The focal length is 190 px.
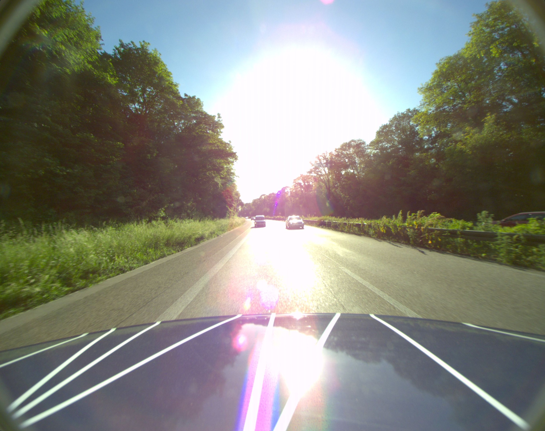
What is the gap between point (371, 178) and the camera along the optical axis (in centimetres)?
4377

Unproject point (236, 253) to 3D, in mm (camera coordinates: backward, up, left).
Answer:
(-9002, -1703, 1749)

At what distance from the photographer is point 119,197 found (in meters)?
11.1

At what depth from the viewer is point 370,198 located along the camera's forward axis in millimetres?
44154

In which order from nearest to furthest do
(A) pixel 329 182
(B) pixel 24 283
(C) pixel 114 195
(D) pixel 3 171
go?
(B) pixel 24 283, (D) pixel 3 171, (C) pixel 114 195, (A) pixel 329 182

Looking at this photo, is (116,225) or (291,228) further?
(291,228)

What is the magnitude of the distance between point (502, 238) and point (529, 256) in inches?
79.8

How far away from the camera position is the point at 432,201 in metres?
27.9

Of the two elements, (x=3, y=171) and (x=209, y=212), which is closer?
(x=3, y=171)

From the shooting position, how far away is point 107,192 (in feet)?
35.2

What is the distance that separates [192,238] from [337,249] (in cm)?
831

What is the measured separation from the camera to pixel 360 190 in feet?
153

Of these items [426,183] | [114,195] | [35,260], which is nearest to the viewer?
[35,260]

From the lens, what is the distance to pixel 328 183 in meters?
75.0

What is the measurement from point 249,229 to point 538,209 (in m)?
28.4

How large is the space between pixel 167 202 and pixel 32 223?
8.99m

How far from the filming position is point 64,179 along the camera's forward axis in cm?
863

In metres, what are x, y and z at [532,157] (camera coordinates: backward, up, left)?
(-16.05, 5.03, -21.75)

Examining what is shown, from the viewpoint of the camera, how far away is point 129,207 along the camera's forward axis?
40.3 feet

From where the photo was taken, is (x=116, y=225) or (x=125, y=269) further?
(x=116, y=225)

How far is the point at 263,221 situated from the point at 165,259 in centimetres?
2149

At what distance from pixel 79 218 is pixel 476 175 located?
32.7 meters

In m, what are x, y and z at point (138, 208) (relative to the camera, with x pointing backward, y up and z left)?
(-12.75, 0.58, 9.00)
